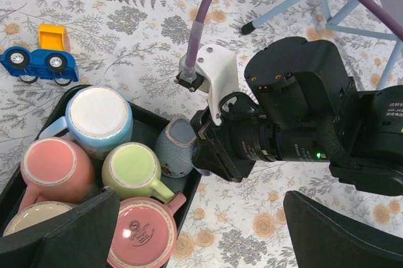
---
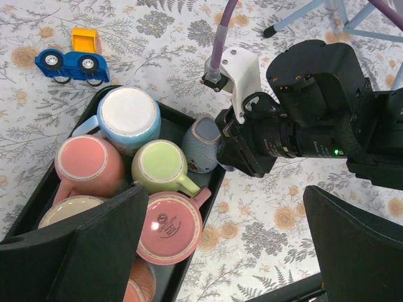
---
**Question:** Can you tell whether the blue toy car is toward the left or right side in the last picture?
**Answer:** left

